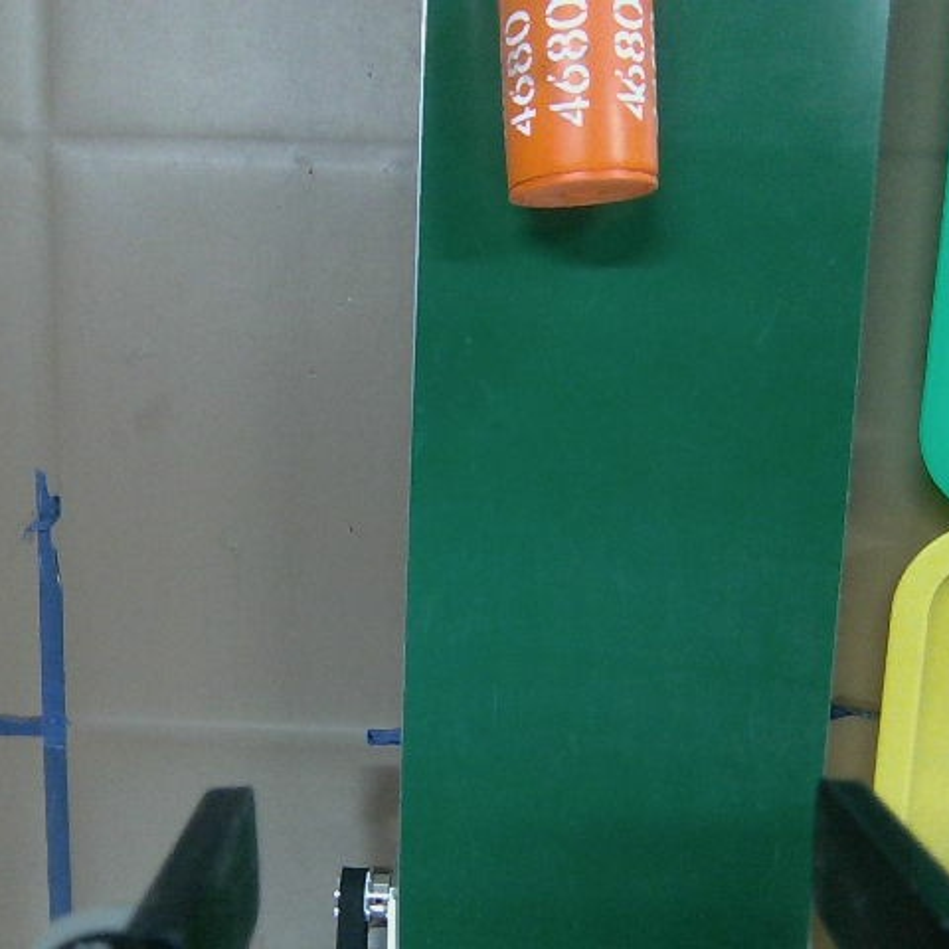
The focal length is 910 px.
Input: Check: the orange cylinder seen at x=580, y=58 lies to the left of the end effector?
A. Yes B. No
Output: B
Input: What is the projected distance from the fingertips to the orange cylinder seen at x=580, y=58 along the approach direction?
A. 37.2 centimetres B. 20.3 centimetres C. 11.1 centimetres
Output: C
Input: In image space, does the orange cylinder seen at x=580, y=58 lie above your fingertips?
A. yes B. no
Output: A
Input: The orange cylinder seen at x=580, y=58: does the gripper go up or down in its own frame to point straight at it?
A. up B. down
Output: A
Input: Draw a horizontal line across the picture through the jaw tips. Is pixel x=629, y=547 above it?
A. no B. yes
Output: B
